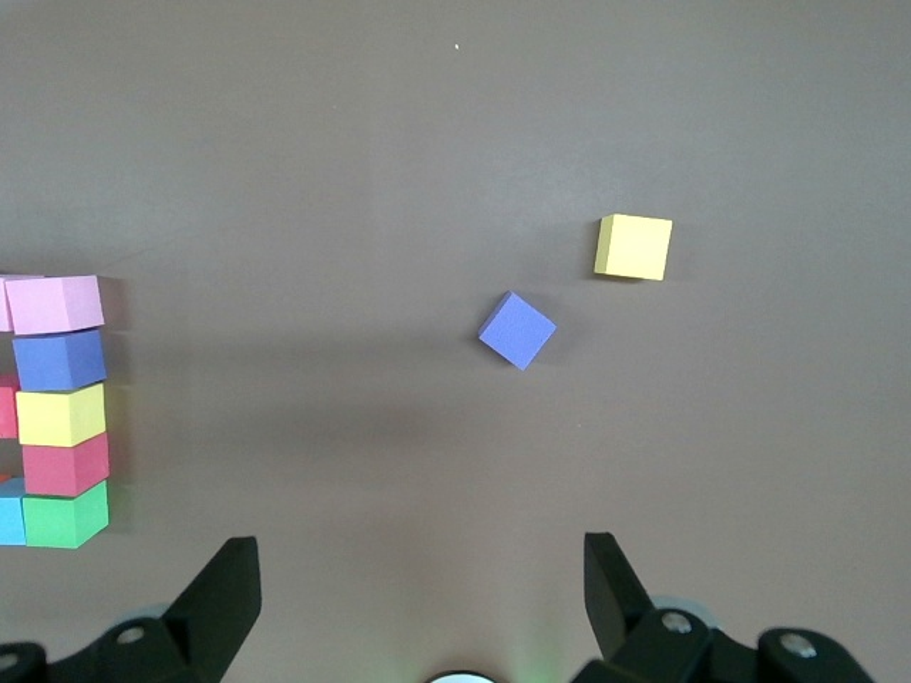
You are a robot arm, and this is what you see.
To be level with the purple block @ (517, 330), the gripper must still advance 426 millimetres.
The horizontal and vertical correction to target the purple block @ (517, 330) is 77 millimetres right and 24 millimetres up.
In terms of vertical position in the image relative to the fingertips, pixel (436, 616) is further down.
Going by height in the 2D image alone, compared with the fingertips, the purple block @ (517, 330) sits higher.
